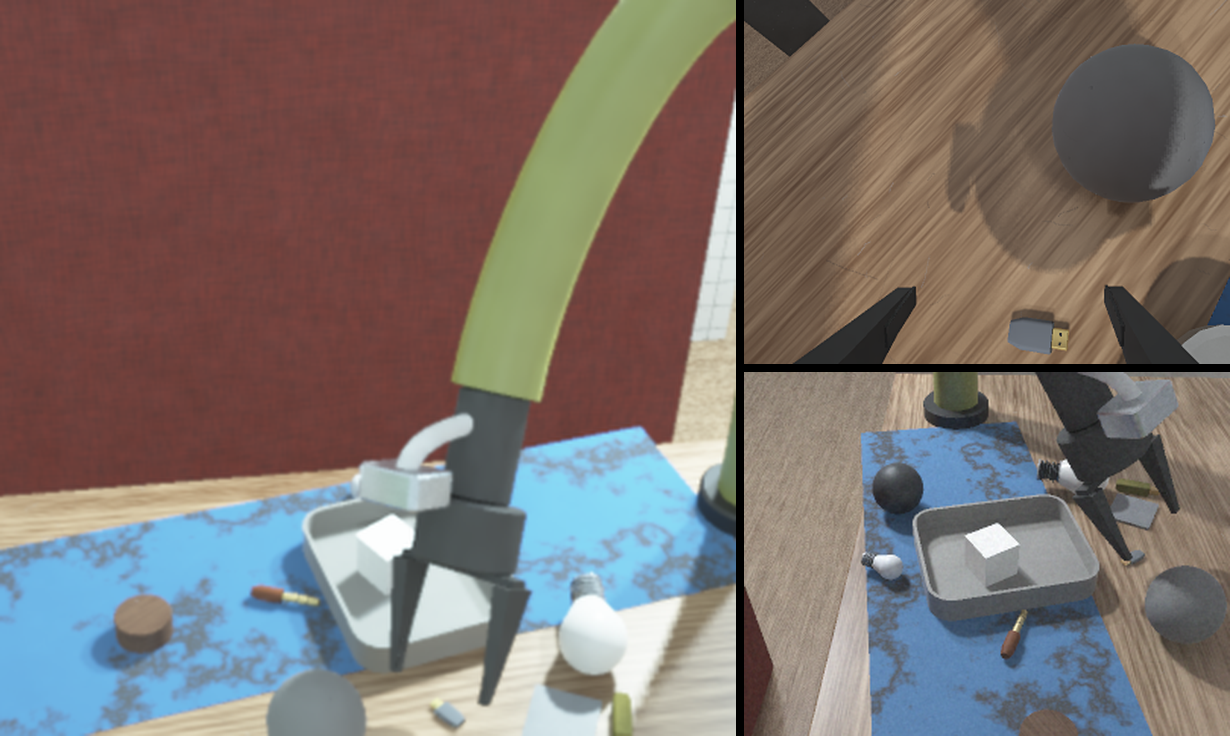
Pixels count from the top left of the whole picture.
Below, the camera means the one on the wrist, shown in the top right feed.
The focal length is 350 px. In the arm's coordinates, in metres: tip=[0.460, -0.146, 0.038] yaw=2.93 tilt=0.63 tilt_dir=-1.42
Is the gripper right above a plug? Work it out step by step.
Plug: at (1037, 335)
Spot straight below the gripper: (1037, 301)
Error right in the image ≈ 0.002 m
Error up in the image ≈ -0.014 m
Image right, in the arm's axes = (cos(yaw), sin(yaw)) = (cos(2.93), sin(2.93)) = (-0.978, 0.210)
Image up, in the arm's axes = (-sin(yaw), cos(yaw)) = (-0.210, -0.978)
Move = error right × image right + error up × image up = 0.002 × (-0.978, 0.210) + (-0.014) × (-0.210, -0.978) = (0.001, 0.014) m
New position = tip + move = (0.460, -0.146) + (0.001, 0.014) = (0.461, -0.132) m
Length of the move = √(0.001² + 0.014²) = 0.014 m
Lined up (within 0.02 m)? 0.014 < 0.02, so yes
